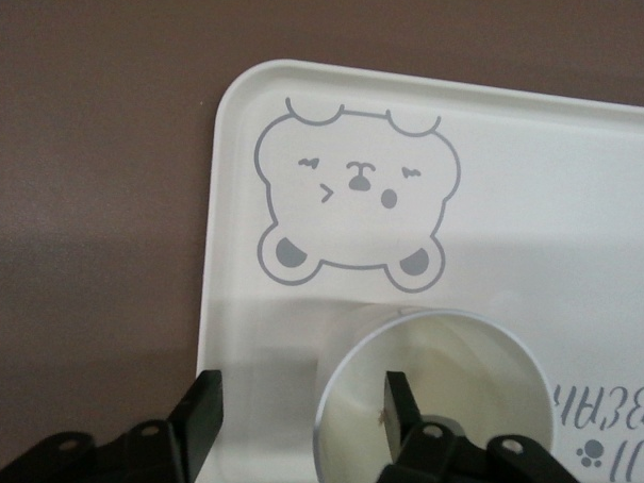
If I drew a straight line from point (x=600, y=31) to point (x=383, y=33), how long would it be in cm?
12 cm
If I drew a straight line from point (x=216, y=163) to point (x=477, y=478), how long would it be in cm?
15 cm
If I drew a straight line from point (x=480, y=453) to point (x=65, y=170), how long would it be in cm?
20 cm
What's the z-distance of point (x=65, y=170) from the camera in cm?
19 cm
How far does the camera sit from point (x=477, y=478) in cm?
10 cm
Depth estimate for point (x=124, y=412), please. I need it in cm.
19 cm
